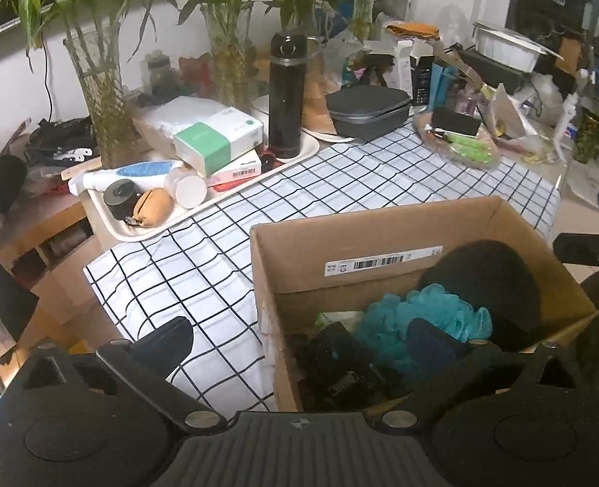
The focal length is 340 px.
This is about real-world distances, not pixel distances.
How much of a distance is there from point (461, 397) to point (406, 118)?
773mm

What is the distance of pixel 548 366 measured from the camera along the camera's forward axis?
0.229 feet

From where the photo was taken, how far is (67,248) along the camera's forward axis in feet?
2.406

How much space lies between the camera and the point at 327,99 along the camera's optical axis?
2.280 feet

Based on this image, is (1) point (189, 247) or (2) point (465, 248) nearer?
(2) point (465, 248)

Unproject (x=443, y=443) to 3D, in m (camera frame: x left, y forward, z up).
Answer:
(-0.027, 0.050, -0.037)

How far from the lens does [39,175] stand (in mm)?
580

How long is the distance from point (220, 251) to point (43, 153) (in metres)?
0.578

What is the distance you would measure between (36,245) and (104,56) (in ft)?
1.638

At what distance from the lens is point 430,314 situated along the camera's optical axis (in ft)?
0.878

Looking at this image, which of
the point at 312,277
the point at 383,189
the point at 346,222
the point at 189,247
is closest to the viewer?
the point at 346,222

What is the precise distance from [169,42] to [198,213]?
75.0 centimetres

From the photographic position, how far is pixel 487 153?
671mm

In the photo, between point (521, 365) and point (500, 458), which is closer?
point (500, 458)

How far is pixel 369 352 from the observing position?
0.927 feet

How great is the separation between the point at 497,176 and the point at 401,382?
59.5cm

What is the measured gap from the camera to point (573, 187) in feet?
3.179

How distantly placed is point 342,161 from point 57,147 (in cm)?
68.1

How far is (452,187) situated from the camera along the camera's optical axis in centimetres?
60.0

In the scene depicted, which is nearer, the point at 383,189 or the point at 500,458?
the point at 500,458

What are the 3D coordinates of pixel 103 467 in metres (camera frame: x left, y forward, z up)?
(0.034, 0.041, -0.039)

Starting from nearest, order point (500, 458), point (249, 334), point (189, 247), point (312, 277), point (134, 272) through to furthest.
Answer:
1. point (500, 458)
2. point (312, 277)
3. point (249, 334)
4. point (134, 272)
5. point (189, 247)

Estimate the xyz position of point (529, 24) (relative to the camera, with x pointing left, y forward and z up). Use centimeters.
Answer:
(-100.8, 95.6, 95.8)
